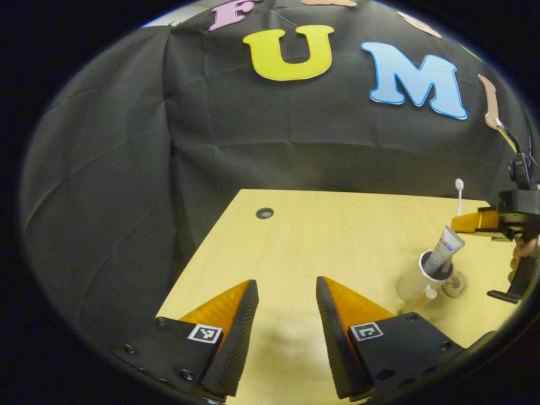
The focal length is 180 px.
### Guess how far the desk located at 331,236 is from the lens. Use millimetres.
427

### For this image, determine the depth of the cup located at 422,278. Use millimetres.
190

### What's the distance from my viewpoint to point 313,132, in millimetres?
568

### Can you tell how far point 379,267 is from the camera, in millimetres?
315

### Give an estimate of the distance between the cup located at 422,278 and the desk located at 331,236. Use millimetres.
261

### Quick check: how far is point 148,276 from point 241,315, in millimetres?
747

